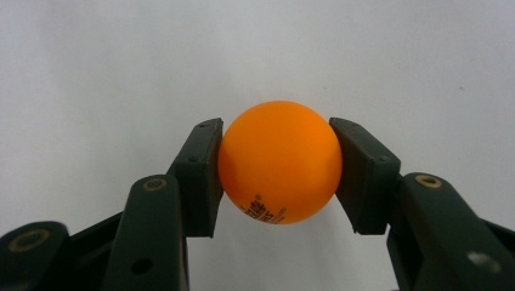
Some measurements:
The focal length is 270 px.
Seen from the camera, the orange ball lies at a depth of 8.0 centimetres.
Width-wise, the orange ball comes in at 4.1 centimetres.
